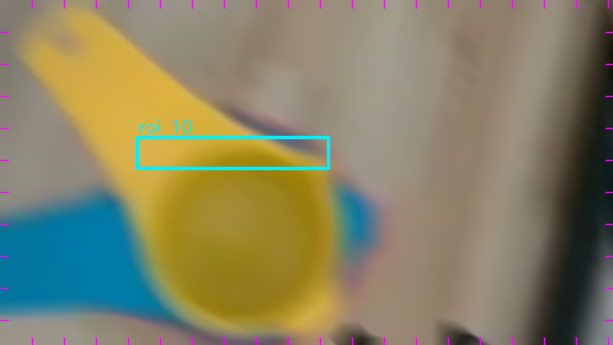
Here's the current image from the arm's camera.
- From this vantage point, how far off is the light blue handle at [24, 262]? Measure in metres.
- Approx. 0.230 m.
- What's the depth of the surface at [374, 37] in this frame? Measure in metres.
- Approx. 0.324 m.
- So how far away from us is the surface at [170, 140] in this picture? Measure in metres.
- Approx. 0.235 m.
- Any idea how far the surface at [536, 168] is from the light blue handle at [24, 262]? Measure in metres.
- Approx. 0.226 m.
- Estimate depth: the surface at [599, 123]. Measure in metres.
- Approx. 0.327 m.
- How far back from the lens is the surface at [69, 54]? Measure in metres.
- Approx. 0.247 m.
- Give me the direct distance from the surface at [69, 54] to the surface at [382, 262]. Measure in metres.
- Approx. 0.153 m.
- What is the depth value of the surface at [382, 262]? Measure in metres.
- Approx. 0.308 m.
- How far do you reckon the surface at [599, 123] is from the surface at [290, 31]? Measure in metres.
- Approx. 0.152 m.
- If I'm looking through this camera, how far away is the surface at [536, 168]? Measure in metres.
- Approx. 0.327 m.
